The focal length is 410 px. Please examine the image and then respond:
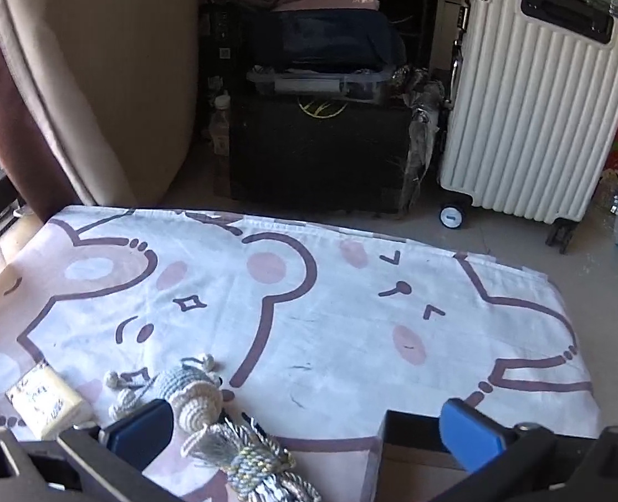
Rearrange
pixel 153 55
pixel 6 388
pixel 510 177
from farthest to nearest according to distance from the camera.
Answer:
pixel 510 177 → pixel 153 55 → pixel 6 388

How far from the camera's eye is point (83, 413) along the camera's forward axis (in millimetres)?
283

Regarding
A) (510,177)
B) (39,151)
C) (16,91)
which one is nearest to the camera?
(16,91)

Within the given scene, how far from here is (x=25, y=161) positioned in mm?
466

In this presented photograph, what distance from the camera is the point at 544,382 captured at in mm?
338

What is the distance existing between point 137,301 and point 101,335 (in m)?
0.055

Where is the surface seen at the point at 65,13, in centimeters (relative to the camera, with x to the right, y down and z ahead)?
(-29.1, -30.0, 37.7)

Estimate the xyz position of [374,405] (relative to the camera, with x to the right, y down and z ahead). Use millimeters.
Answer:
(55, 126, 320)

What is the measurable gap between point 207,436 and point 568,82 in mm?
799

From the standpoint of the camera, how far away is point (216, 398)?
0.283 m

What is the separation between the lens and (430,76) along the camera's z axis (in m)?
1.045

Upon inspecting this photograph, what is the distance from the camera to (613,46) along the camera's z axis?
539mm

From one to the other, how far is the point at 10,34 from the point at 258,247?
1.322ft

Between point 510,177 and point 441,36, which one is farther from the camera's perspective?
point 441,36

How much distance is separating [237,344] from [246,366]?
2.7cm

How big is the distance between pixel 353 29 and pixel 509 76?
1.019ft

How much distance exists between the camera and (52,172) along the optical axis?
0.499m

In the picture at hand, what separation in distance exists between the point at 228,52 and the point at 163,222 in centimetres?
67.3

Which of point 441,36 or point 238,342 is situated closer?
point 238,342

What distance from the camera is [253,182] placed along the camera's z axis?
0.805 m

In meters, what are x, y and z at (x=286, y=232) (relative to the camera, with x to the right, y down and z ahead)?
(-0.027, -0.022, 0.494)

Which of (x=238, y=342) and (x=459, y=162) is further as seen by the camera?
(x=459, y=162)

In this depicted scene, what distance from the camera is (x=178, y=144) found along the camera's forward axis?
82.0cm
